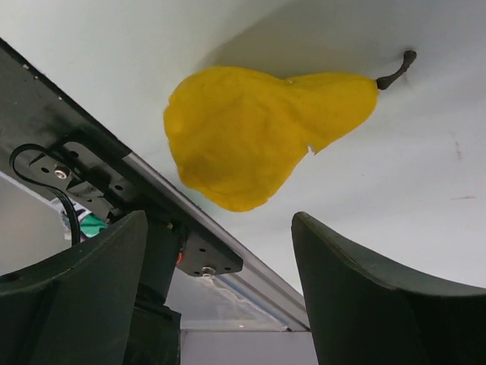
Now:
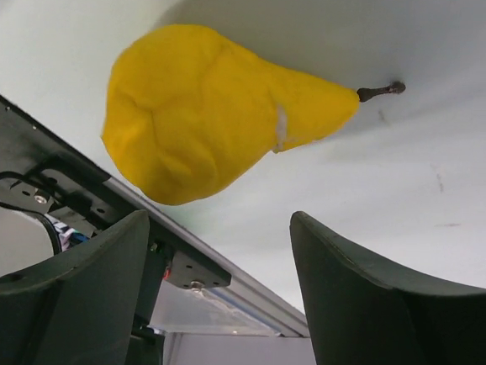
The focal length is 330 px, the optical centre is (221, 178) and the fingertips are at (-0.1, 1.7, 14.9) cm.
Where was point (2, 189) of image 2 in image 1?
[21, 166]
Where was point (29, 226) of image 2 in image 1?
[43, 210]
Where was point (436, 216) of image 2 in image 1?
[453, 188]
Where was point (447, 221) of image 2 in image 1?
[464, 193]
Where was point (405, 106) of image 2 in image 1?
[420, 78]
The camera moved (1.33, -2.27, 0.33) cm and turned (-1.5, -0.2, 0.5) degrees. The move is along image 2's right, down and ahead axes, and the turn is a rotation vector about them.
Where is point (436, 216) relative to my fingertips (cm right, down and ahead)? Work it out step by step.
Same point in image 1: (453, 188)
Lens distortion: small
Corrected for the turn = (453, 188) rotated by (1.5, 0.2, -0.5) degrees = (455, 177)
Shift in y = 177 − 216 = -39 px
Pixels from centre = 177 − 178 = -1 px
Depth = (focal length × move down − pixels from centre × move ahead) ÷ shift = (330 × (-2.27) − (-1) × 0.33) ÷ (-39) = (-749.1 − (-0.33)) ÷ (-39) = -748.77 ÷ (-39) = 19.2 cm
Right of the camera ≈ 12.7 cm
Down from the camera ≈ 2.3 cm
Offset = (right, down, depth) − fingertips = (12.7, 2.3, 19.2) − (-0.1, 1.7, 14.9) = (12.8, 0.6, 4.3) cm
If I closed now, would that point be between the fingertips? no
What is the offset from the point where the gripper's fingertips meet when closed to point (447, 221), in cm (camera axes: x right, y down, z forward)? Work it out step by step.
Same point in image 1: (464, 193)
Lens distortion: small
Corrected for the turn = (464, 193) rotated by (1.5, 0.2, -0.5) degrees = (466, 182)
Shift in y = 182 − 221 = -39 px
Pixels from centre = 182 − 178 = 4 px
Depth = (focal length × move down − pixels from centre × move ahead) ÷ shift = (330 × (-2.27) − 4 × 0.33) ÷ (-39) = (-749.1 − 1.32) ÷ (-39) = -750.42 ÷ (-39) = 19.2 cm
Right of the camera ≈ 13.3 cm
Down from the camera ≈ 2.6 cm
Offset = (right, down, depth) − fingertips = (13.3, 2.6, 19.2) − (-0.1, 1.7, 14.9) = (13.4, 0.9, 4.3) cm
If I closed now, would that point be between the fingertips? no
